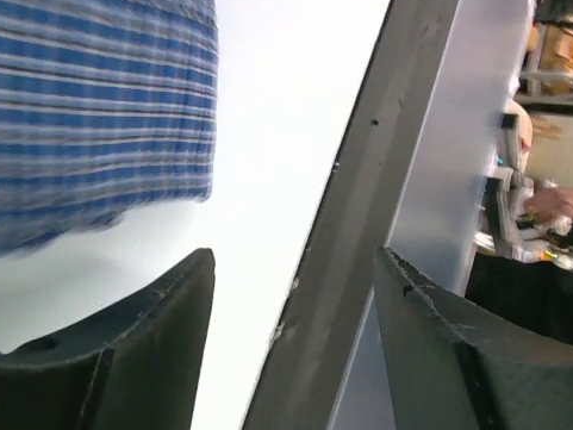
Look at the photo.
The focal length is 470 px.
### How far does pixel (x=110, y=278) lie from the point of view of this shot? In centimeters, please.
It's roughly 16.1 centimeters from the lens.

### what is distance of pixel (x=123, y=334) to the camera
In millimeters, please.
It's about 83 millimeters away.

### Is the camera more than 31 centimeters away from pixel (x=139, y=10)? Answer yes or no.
No

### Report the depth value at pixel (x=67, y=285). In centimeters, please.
I'd estimate 14.7 centimeters.

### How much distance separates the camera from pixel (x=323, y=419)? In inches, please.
Around 13.7 inches.

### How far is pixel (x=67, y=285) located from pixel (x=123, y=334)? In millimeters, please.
~76 millimeters

